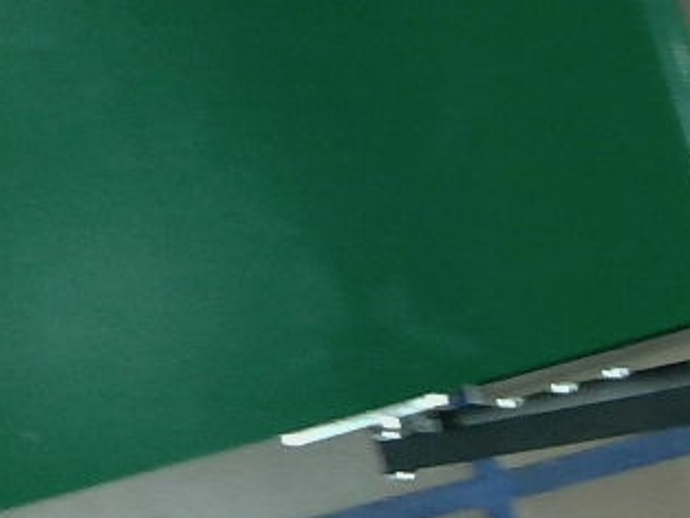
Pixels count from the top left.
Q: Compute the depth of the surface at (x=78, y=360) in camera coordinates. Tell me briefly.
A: 28.7 centimetres.
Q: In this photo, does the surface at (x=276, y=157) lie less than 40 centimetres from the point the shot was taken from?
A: Yep.
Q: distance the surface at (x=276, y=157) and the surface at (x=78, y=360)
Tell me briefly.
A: Roughly 7.8 centimetres.
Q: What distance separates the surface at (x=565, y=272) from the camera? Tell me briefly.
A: Looks like 25.1 centimetres.
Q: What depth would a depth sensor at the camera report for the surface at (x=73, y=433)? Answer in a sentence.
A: Its depth is about 28.9 centimetres.
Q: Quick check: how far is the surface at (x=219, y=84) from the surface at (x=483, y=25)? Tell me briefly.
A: About 7.1 centimetres apart.
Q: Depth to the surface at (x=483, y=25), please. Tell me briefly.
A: About 24.8 centimetres.
